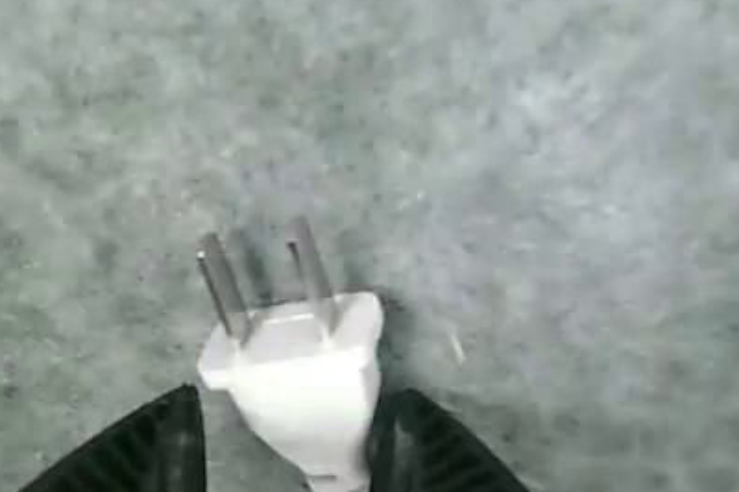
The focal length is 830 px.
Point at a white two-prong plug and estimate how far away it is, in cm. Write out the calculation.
Pixel: (294, 365)
Endpoints: (206, 384), (380, 378)
Apparent span = sqrt((380 - 206)^2 + (384 - 378)^2) = 174 px
Actual span: about 2.3 cm
Distance from the camera = focal length * actual span / apparent span = 830 * 2.3 / 174 = 11.0 cm
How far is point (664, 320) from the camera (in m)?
0.112
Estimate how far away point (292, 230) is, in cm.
10.8
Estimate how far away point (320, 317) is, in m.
0.107
